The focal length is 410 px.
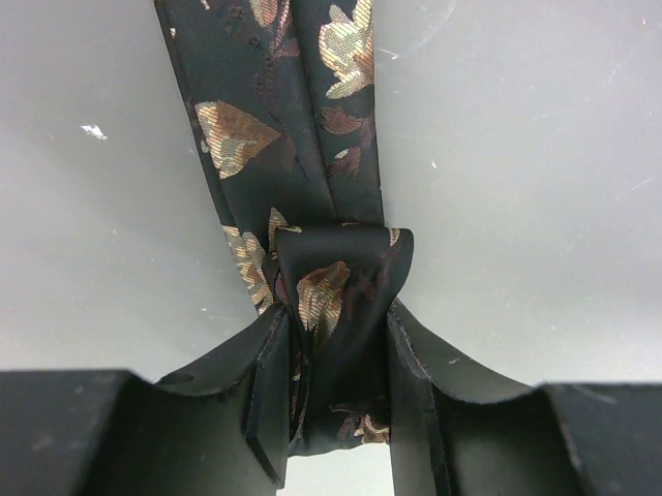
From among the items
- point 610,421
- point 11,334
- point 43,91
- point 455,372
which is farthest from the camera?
point 11,334

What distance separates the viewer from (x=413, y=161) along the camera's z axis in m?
0.129

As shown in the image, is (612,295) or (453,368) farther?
(612,295)

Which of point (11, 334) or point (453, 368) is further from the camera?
point (11, 334)

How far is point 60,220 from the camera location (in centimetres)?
13.0

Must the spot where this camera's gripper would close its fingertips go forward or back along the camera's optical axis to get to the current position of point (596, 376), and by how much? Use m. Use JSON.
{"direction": "forward", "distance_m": 0.030}

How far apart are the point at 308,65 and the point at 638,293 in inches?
6.08

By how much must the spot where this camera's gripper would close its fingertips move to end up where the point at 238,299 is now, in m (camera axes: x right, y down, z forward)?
(-0.037, -0.001, -0.002)

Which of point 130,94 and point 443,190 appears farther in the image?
point 443,190

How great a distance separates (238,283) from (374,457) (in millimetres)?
114

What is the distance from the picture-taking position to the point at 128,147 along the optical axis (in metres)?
0.121

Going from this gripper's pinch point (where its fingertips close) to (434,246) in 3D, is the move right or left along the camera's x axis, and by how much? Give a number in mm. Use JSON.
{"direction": "right", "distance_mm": 34}

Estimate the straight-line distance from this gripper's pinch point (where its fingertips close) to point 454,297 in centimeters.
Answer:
4.4

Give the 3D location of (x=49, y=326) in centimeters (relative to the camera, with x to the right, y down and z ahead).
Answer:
(-10.6, 2.9, 14.7)

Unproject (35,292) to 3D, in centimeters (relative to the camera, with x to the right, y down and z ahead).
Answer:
(-10.6, 1.6, 14.1)

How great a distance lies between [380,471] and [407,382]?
0.137 metres

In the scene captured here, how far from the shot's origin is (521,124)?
0.126 metres

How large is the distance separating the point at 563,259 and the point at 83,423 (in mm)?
158

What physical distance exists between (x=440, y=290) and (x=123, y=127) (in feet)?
0.391

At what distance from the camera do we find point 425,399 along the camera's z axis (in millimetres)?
70

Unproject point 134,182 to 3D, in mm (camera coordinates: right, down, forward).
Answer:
(-63, -21, 126)

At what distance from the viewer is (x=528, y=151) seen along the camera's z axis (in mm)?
130

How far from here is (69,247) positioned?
0.440 feet

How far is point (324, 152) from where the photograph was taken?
11.7 cm

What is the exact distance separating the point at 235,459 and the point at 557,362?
0.512ft

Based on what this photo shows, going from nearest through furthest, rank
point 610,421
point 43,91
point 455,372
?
point 610,421, point 455,372, point 43,91

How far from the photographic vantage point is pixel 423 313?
0.514 feet
